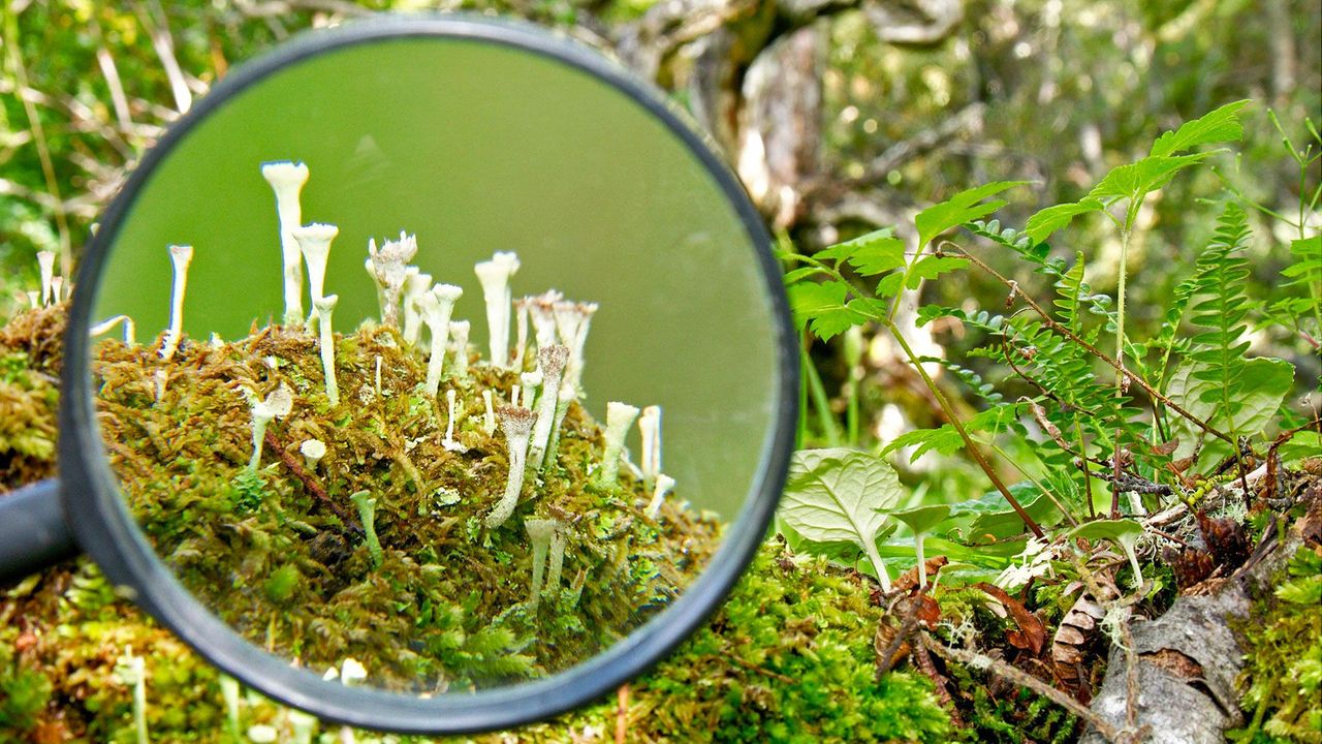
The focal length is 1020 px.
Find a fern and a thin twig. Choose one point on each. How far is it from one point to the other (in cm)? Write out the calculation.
Fern: at (1223, 314), depth ≈ 16.6 cm
Thin twig: at (1090, 347), depth ≈ 17.3 cm
Difference in the image plane ≈ 2.0 cm
Depth difference = 17.3 - 16.6 = 0.7 cm
Distance = √(difference in the image plane² + depth difference²) = √(2.0² + 0.7²) = 2.1 cm
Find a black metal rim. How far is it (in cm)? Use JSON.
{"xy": [297, 682], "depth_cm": 13.4}
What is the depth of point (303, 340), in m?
0.197
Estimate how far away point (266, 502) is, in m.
0.171
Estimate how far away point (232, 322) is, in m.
0.195
